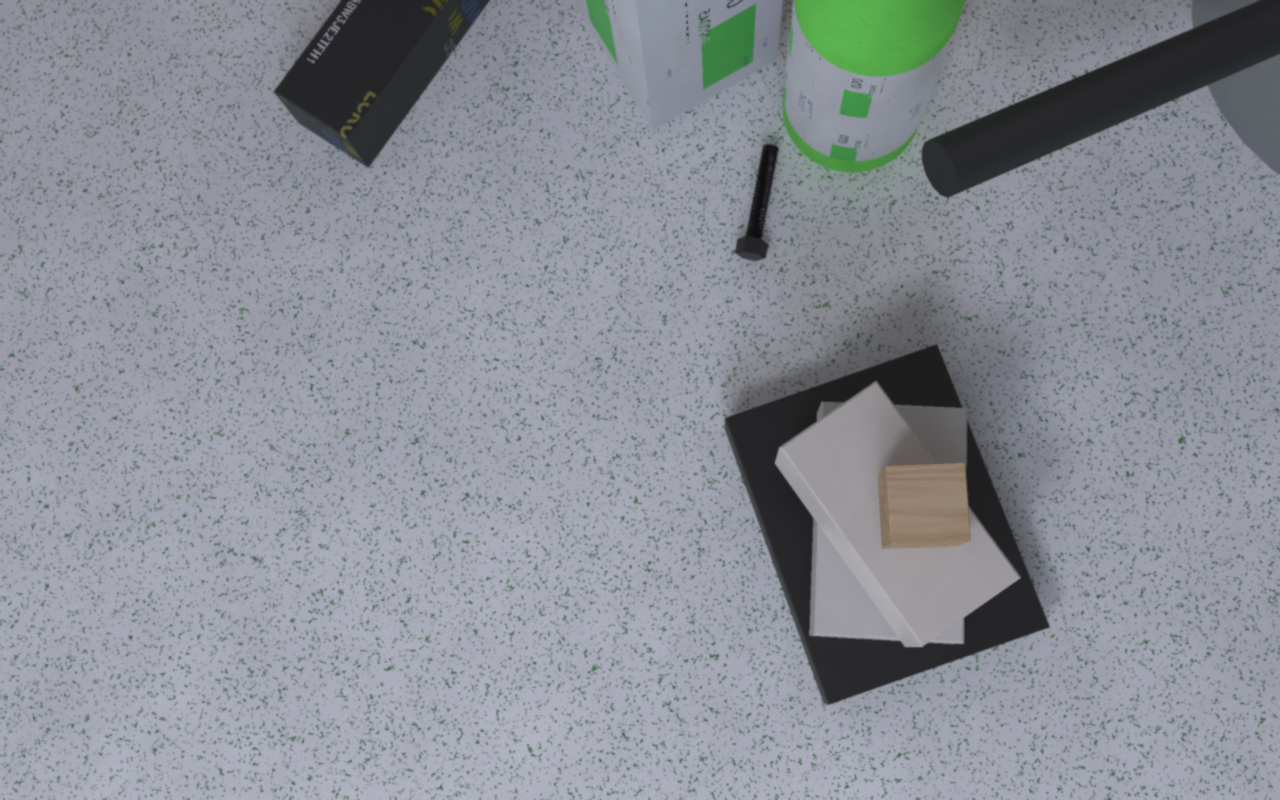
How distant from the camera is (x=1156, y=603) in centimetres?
57.5

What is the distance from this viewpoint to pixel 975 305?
1.980 ft

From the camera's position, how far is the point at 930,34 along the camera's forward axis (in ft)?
1.621

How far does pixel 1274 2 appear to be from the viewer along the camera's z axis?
0.499 m

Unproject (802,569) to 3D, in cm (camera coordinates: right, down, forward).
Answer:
(6.7, 7.0, 55.6)

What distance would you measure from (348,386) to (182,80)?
174 millimetres

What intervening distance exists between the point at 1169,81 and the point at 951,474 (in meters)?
0.166

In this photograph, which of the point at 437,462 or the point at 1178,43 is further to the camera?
the point at 437,462

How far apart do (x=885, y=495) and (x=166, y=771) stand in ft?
1.118

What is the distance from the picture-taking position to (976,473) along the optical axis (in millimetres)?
559

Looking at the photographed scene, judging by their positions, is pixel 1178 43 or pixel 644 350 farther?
pixel 644 350

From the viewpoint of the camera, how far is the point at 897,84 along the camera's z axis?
52.4 cm

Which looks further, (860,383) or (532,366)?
(532,366)

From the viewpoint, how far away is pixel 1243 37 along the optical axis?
1.613ft

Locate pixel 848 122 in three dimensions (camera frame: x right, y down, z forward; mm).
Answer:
(87, -116, 562)

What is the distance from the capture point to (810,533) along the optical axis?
559 mm

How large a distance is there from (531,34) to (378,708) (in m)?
0.319
